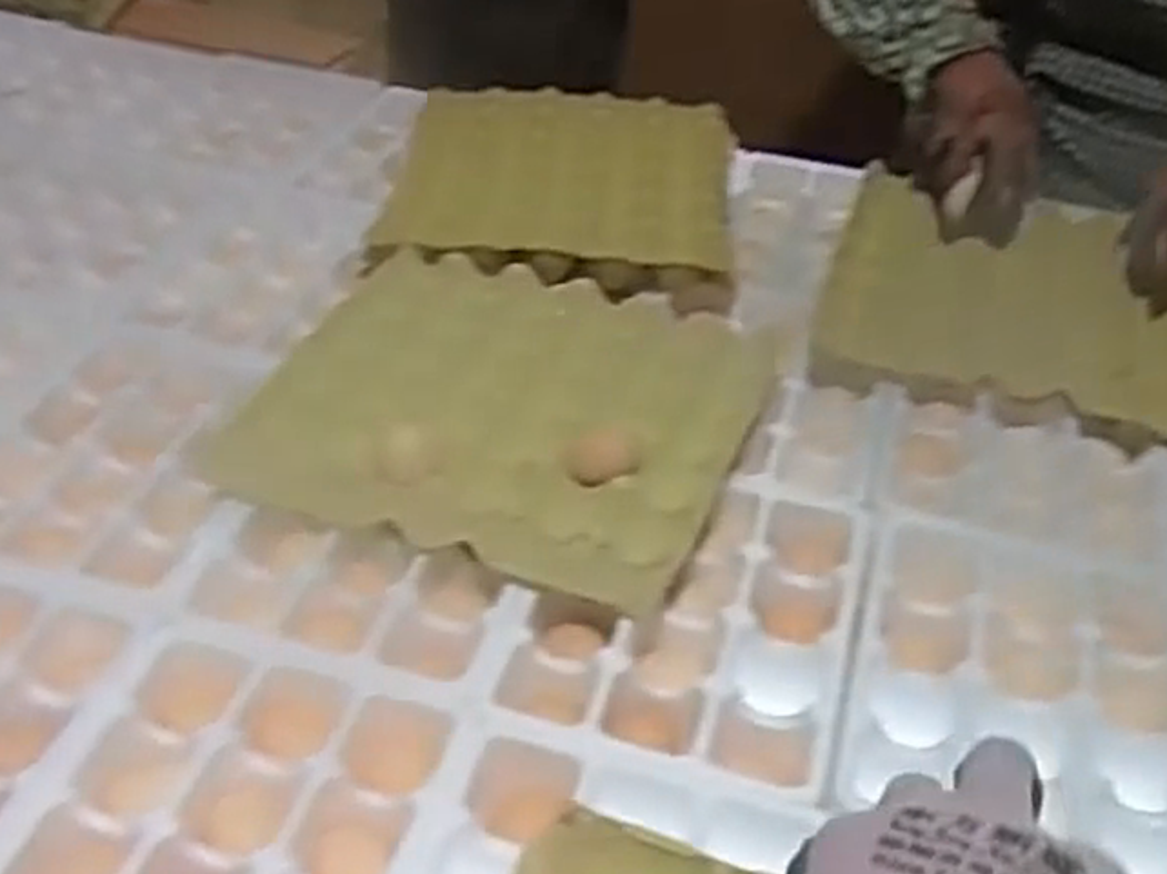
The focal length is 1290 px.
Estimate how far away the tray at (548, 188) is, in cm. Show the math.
Edges: (366, 233), (733, 278)
Real size ≈ 31.2 cm
Apparent size = √((733 - 366)² + (278 - 233)²) = 370 px
Distance = focal length · real size / apparent size = 1290 · 31.2 / 370 = 108.8 cm
